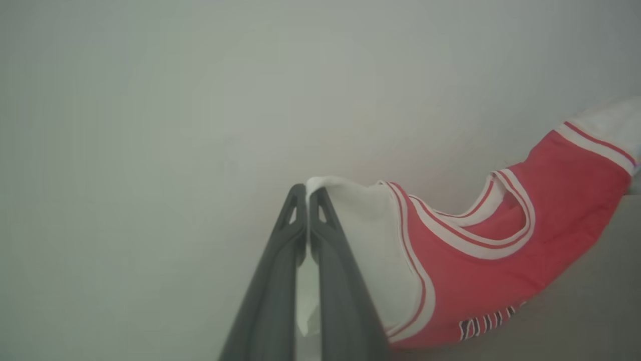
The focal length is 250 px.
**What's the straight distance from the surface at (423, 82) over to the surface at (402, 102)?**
0.036 m

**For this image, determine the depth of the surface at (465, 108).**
0.340 m

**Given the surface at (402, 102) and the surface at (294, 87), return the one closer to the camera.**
the surface at (294, 87)

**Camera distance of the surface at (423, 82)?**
0.309 m

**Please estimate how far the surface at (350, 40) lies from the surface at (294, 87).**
0.081 m

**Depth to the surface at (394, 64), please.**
0.291 m

